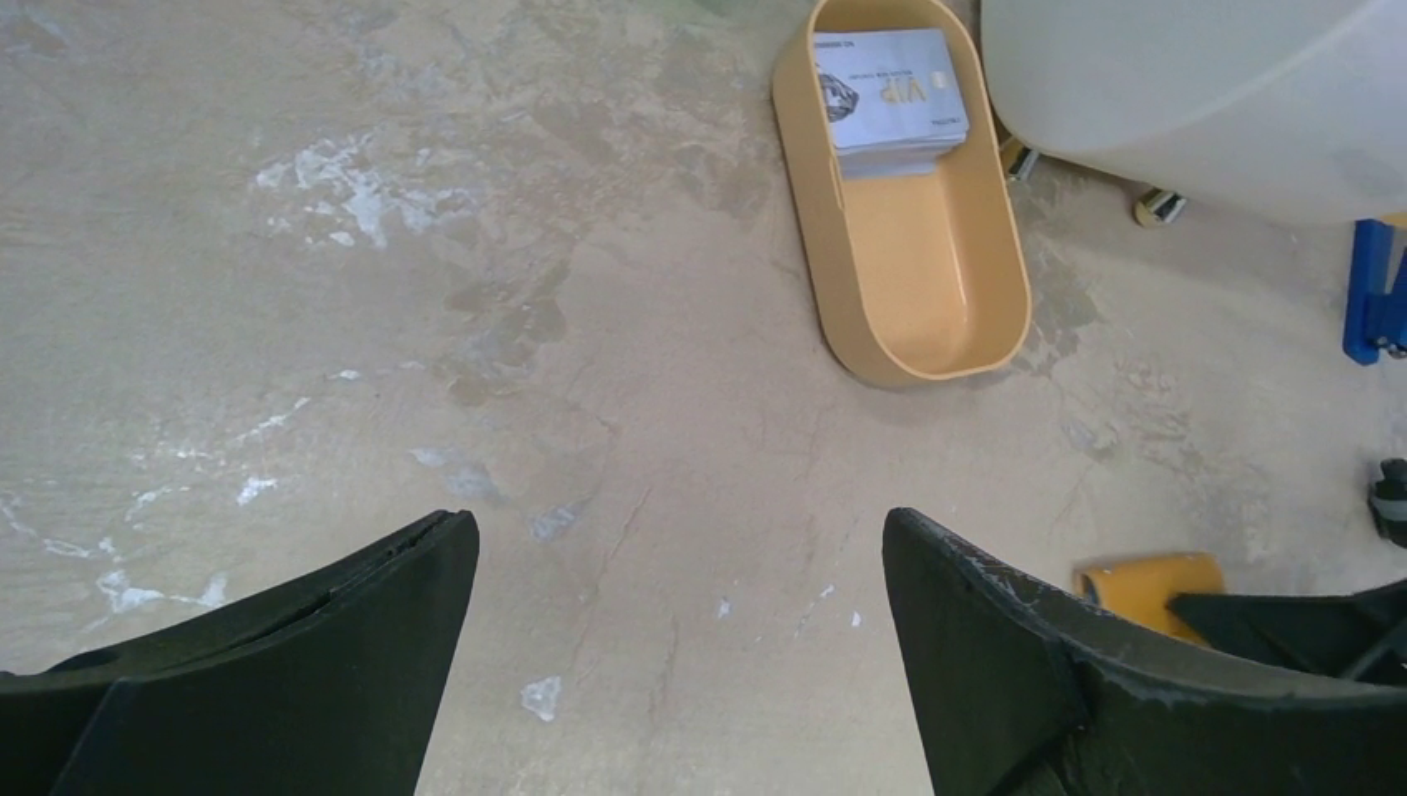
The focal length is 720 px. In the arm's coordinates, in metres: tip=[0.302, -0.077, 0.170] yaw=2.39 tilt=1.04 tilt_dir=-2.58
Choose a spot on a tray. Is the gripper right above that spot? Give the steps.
Tray: pixel (916, 261)
Spot straight below the gripper: (542, 519)
Offset right in the image ≈ 0.190 m
Offset up in the image ≈ 0.135 m
Image right, in the arm's axes = (cos(yaw), sin(yaw)) = (cos(2.39), sin(2.39)) = (-0.731, 0.683)
Image up, in the arm's axes = (-sin(yaw), cos(yaw)) = (-0.683, -0.731)
Move = offset right × image right + offset up × image up = 0.190 × (-0.731, 0.683) + 0.135 × (-0.683, -0.731) = (-0.231, 0.031) m
New position = tip + move = (0.302, -0.077) + (-0.231, 0.031) = (0.071, -0.046) m
Distance to move = √((-0.231)² + 0.031²) = 0.233 m
Lined up (within 0.02 m)? 0.233 ≥ 0.02, so no
